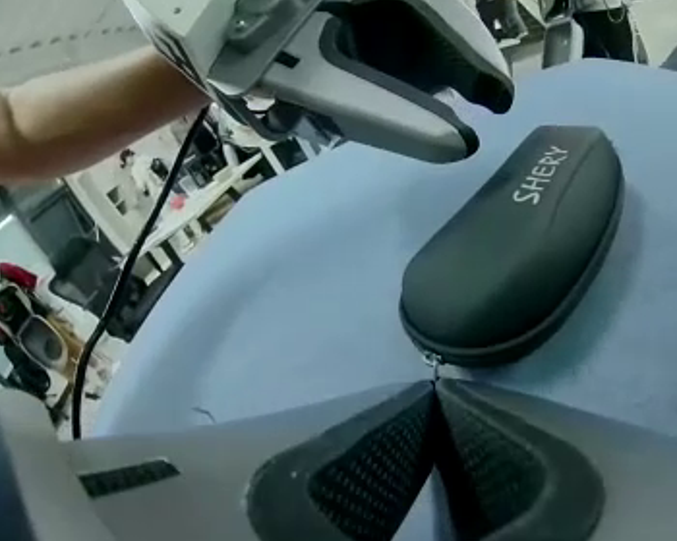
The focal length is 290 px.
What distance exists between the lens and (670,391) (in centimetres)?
5.9

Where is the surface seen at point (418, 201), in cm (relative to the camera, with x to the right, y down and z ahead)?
(7.2, -6.4, 25.7)

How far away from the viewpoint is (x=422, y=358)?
14.3 cm

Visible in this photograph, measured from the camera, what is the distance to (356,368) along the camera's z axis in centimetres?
16.6

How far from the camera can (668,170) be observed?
0.107 m

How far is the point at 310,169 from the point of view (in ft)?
1.850

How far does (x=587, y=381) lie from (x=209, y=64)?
0.738ft

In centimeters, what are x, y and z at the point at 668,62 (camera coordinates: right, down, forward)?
(48.3, -32.6, 18.5)

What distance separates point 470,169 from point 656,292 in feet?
0.681

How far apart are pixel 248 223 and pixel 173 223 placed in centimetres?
116.9

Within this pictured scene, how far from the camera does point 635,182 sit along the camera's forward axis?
122mm

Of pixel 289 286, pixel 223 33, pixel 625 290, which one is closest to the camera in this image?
pixel 625 290

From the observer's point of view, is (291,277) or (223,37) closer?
(223,37)

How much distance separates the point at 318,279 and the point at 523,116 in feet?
1.024

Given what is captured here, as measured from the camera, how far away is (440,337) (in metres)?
0.127

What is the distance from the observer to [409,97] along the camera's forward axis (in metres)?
0.101

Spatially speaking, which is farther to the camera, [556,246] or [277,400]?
[277,400]

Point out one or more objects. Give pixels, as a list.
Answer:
- case (513,246)
